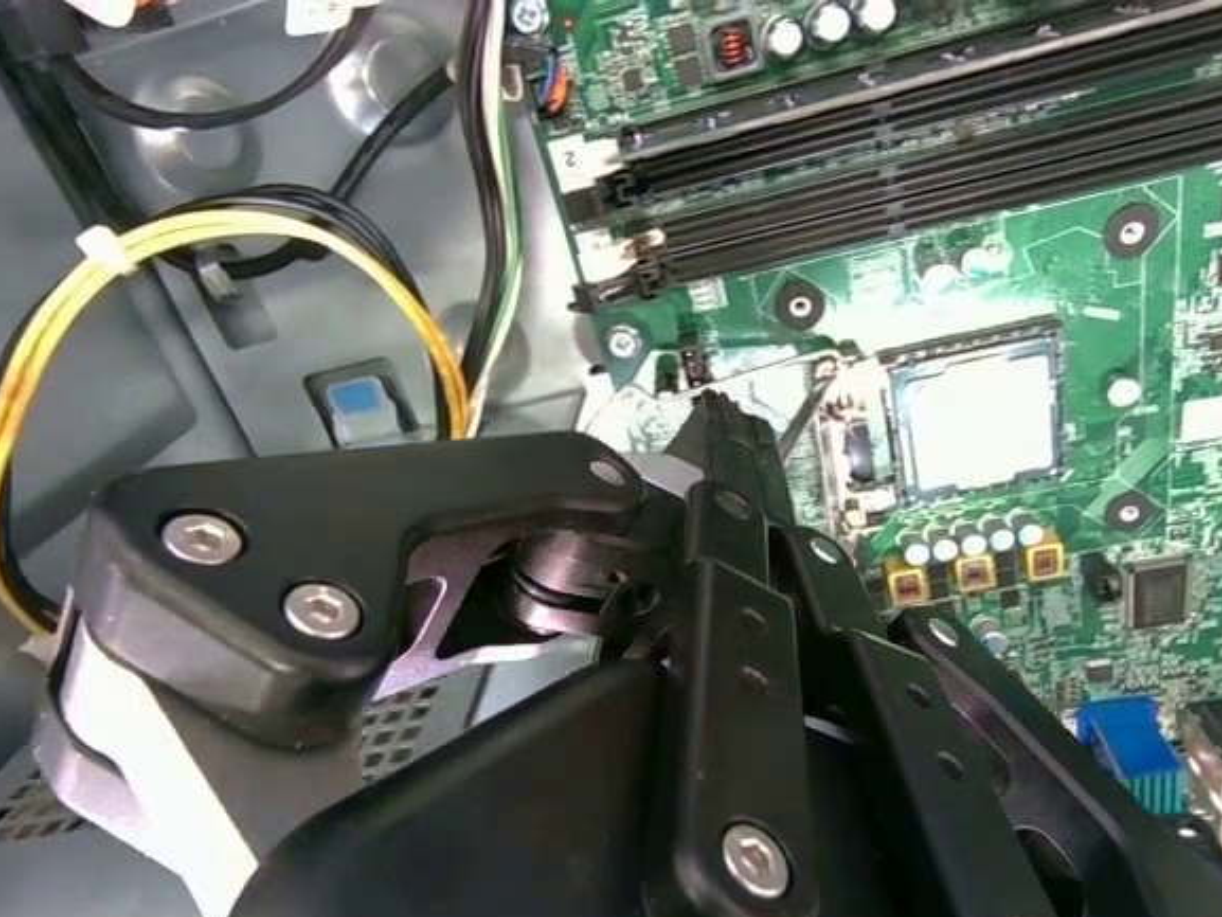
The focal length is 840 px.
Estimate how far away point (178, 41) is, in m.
0.187
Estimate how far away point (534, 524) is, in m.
0.102
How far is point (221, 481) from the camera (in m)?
0.080
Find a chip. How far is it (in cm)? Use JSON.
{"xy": [1159, 583], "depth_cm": 23.0}
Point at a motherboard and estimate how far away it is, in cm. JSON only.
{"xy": [1009, 255], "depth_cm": 19.1}
